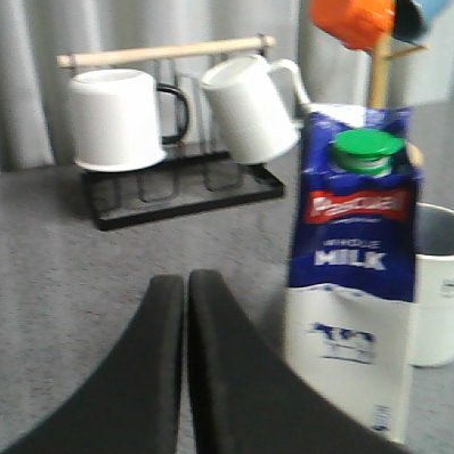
### Does the green cap at (363, 150) fit in 3 in of space side to side? Return a boolean.
True

### In terms of depth, which comes first from the camera: the green cap at (363, 150) or the cup at (120, 138)? Answer in a sentence.
The green cap sits closer.

### how far is it the cup at (120, 138) to the green cap at (363, 150)
Roughly is fine. Tell me briefly.
12 in or so.

